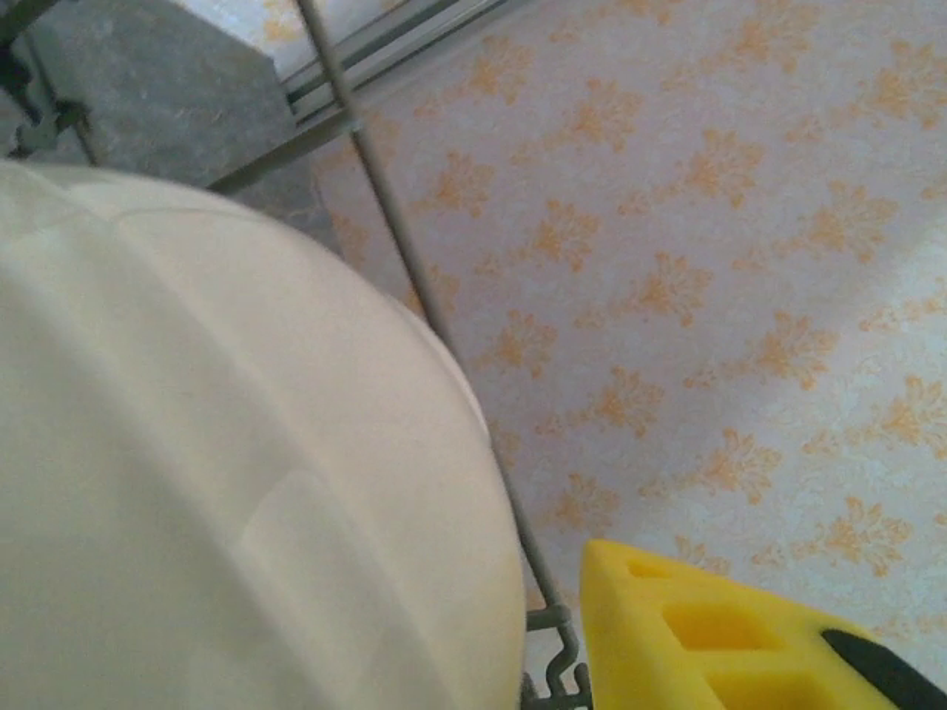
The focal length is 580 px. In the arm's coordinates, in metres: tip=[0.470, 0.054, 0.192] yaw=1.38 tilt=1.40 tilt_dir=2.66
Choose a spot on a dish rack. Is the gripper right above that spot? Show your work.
Dish rack: at (34, 80)
Where the gripper would land: left of the image
Offset right in the image ≈ -0.089 m (measured in the arm's xy plane; from this camera angle, the point appears right of the landing spot)
Offset up in the image ≈ 0.124 m
Image right, in the arm's axes = (cos(yaw), sin(yaw)) = (cos(1.38), sin(1.38)) = (0.190, 0.982)
Image up, in the arm's axes = (-sin(yaw), cos(yaw)) = (-0.982, 0.190)
Move = offset right · image right + offset up · image up = -0.089 · (0.190, 0.982) + 0.124 · (-0.982, 0.190) = (-0.139, -0.064) m
Goal = tip + move = (0.470, 0.054) + (-0.139, -0.064) = (0.331, -0.010) m
Length of the move = √((-0.139)² + (-0.064)²) = 0.153 m
Lined up (within 0.02 m)? 0.153 ≥ 0.02, so no
